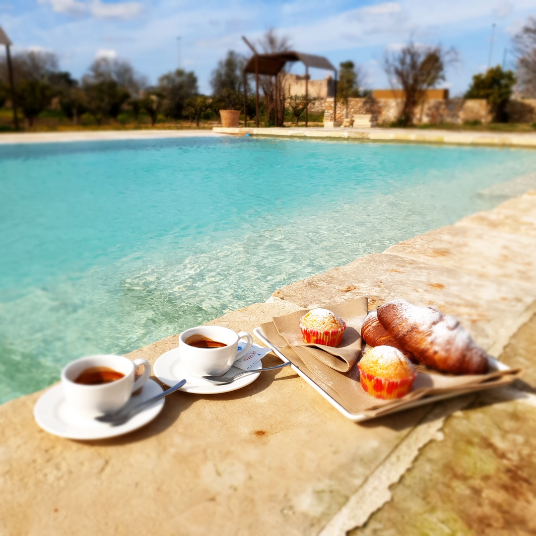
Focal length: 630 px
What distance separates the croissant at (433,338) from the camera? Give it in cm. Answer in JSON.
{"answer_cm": 69.4}
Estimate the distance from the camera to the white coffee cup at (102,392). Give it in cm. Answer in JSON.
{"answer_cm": 58.5}
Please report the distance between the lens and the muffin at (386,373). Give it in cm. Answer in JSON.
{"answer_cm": 64.6}
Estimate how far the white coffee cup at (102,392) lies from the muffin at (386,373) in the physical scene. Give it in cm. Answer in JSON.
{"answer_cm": 28.1}
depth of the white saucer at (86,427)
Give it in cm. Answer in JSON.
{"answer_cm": 58.8}
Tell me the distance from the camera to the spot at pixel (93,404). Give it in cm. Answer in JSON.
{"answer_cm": 58.9}
